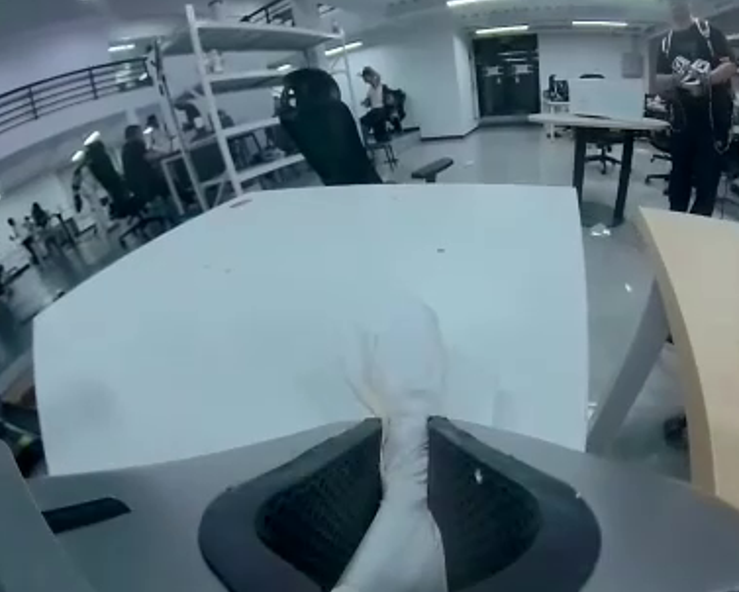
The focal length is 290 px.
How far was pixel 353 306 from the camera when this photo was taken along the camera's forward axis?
0.814ft

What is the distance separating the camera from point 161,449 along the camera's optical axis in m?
0.163

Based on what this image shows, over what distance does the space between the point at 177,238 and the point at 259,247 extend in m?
0.308

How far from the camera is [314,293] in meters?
0.280

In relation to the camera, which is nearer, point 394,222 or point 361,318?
point 361,318

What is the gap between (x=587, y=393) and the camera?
0.133 meters

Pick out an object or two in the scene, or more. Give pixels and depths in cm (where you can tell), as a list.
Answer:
- white desk (291, 306): 26.8 cm
- tissue (396, 516)

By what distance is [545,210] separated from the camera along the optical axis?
327mm

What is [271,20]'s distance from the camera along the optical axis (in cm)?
503.9

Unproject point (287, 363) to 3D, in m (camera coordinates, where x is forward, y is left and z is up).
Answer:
(0.208, 0.059, -0.048)

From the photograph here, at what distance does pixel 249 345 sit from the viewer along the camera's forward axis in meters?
0.233

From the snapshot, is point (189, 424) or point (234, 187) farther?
point (234, 187)

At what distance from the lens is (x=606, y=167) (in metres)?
2.684

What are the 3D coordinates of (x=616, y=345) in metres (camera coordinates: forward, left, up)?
(0.967, -1.000, -0.221)

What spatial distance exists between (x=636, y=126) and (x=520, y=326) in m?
1.850

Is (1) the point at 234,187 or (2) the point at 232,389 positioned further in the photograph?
(1) the point at 234,187

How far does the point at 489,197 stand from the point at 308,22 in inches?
164.42

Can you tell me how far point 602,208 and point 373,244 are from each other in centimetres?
244.9
